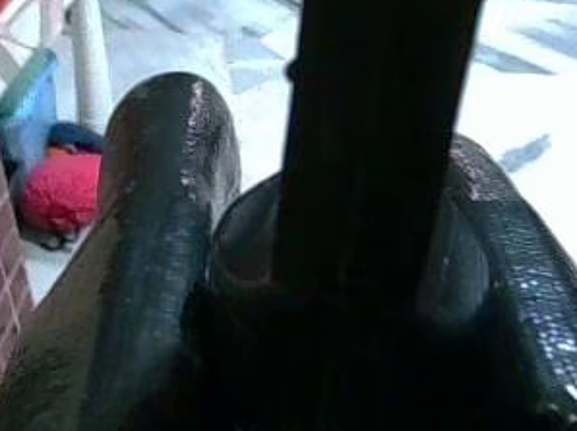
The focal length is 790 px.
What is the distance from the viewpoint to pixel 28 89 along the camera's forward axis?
1.149m

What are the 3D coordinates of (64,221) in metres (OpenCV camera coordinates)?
(-0.329, 0.008, 1.143)

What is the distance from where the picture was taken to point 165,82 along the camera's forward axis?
0.328ft

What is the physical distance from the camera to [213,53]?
156.3 cm

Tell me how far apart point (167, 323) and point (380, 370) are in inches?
0.66

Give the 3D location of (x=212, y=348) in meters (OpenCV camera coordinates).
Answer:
(-0.006, 0.011, 0.065)

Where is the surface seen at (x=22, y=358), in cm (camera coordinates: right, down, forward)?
(-2.1, 1.1, 6.3)

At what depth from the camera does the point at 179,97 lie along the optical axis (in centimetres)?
9.7

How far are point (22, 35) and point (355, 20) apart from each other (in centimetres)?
96.8

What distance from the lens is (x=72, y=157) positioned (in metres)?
1.217

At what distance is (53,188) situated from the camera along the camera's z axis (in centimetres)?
115.5

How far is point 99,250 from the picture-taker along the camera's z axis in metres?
0.068

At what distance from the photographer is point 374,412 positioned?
0.064m

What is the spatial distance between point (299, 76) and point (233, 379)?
0.025 metres

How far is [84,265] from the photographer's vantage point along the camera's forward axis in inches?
2.65
